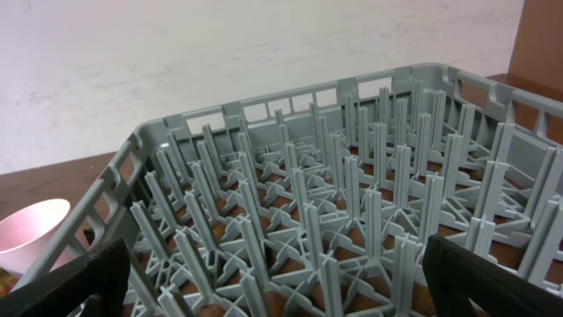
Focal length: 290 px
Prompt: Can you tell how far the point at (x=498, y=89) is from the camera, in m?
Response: 0.346 metres.

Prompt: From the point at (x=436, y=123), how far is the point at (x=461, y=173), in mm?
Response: 104 millimetres.

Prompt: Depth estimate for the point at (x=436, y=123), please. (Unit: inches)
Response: 16.1 inches.

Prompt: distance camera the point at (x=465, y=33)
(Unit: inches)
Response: 22.9 inches.

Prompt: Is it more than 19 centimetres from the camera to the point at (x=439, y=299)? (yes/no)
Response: No.

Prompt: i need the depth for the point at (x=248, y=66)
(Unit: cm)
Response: 57.3 centimetres.

